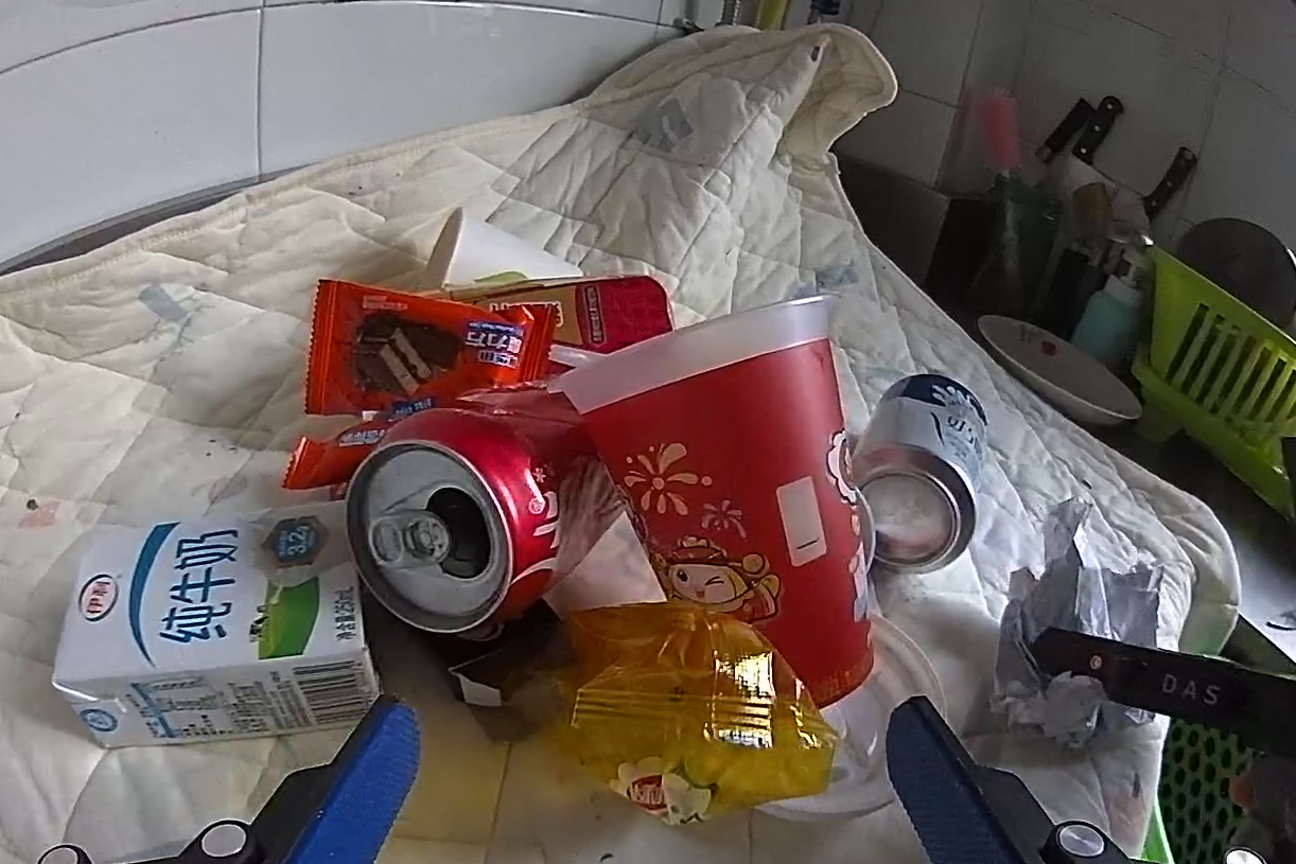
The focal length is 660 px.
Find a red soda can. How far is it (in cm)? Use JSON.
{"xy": [479, 499], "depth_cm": 16.0}
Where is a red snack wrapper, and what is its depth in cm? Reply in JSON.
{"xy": [385, 351], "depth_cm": 26.4}
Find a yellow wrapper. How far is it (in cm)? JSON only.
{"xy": [692, 720], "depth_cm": 13.5}
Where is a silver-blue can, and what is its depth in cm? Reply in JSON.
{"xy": [922, 452], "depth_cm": 25.2}
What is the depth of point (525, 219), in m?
0.40
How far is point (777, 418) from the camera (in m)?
0.16
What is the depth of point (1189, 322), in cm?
43.4
